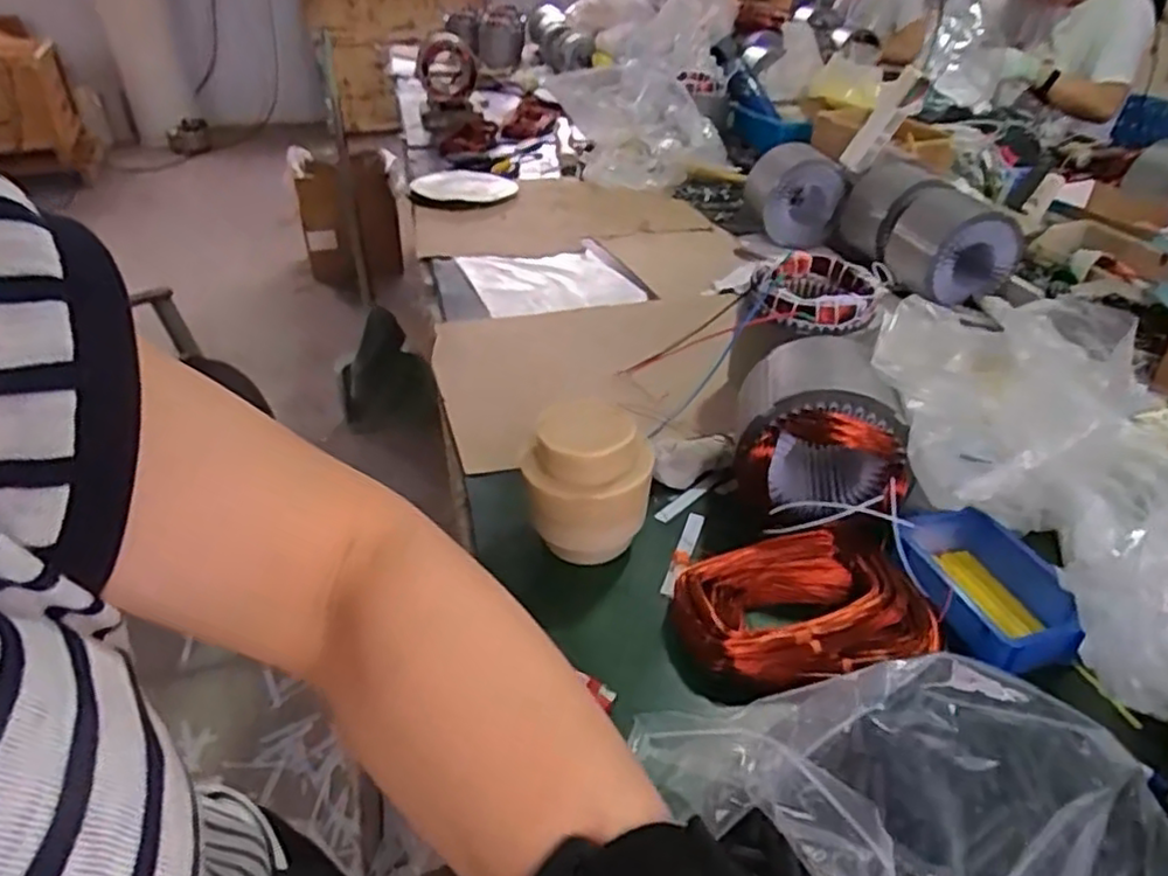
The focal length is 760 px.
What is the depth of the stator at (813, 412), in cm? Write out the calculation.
Edges: (819, 336), (819, 518)
Real span: about 17.0 cm
Span in the image = 518 - 336 = 182 px
Distance = focal length * real span / span in the image = 760 * 17.0 / 182 = 71.0 cm
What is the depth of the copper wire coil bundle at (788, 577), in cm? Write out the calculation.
Edges: (675, 642), (911, 582)
Real span: about 19.8 cm
Span in the image = sqrt((911 - 675)^2 + (642 - 582)^2) = 244 px
Distance = focal length * real span / span in the image = 760 * 19.8 / 244 = 61.7 cm
